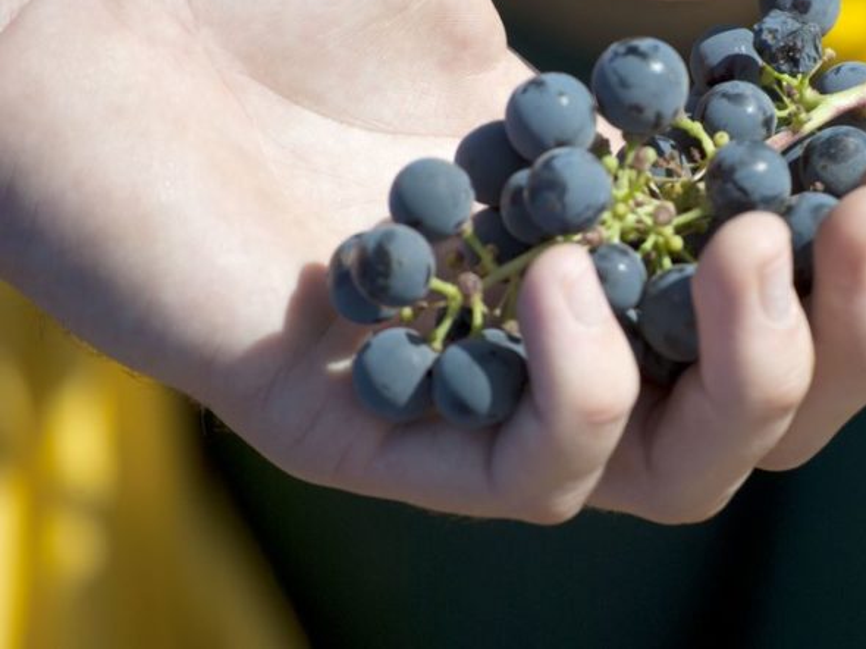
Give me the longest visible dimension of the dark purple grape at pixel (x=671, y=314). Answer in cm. Approximately 1.5 centimeters.
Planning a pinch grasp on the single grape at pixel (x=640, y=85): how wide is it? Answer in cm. Approximately 1.6 centimeters.
